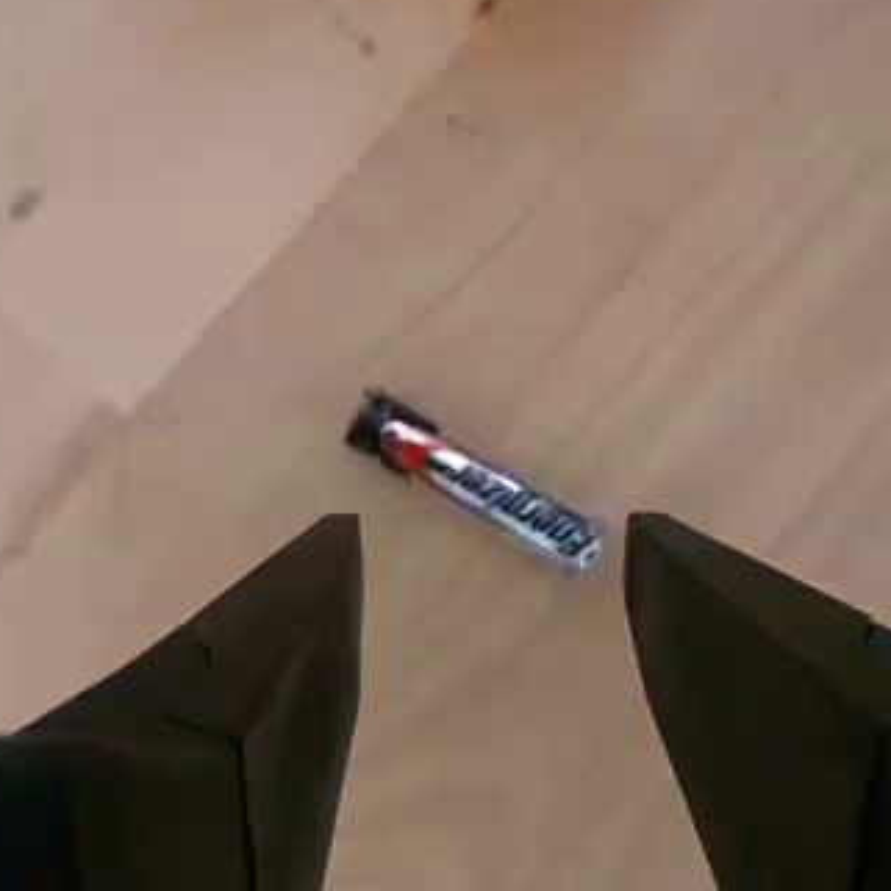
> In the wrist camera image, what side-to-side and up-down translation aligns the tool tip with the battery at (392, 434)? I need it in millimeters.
Left 13 mm, up 1 mm
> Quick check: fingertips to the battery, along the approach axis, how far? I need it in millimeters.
37 mm
